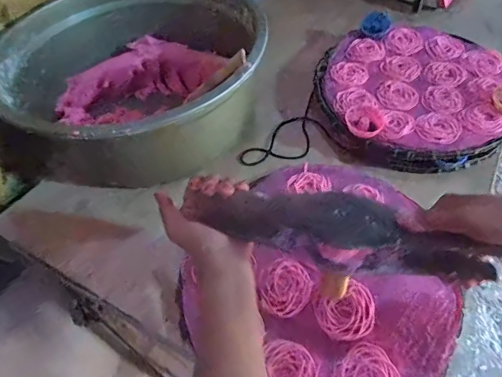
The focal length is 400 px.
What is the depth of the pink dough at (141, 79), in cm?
77.9
